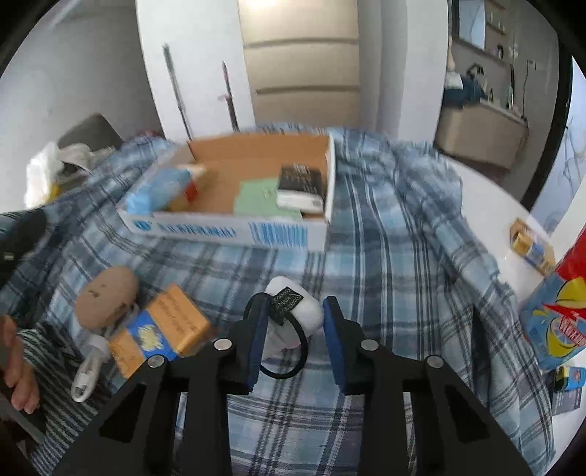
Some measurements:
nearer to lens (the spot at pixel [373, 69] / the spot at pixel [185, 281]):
The spot at pixel [185, 281]
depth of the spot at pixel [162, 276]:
19.4 centimeters
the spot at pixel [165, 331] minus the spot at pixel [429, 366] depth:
7.7 centimeters
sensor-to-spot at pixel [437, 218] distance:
17.5 centimeters
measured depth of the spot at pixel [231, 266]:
20.0 centimeters
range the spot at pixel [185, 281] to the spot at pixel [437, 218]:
24.1 centimeters
